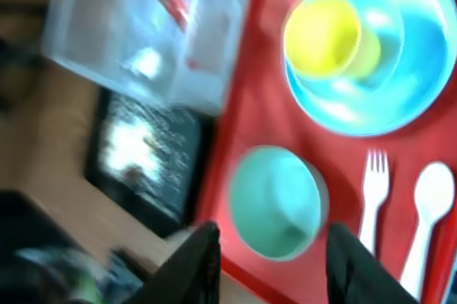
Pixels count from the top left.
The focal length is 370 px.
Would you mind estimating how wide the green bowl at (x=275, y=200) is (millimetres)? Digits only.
116
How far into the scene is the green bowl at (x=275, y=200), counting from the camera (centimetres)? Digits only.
44.3
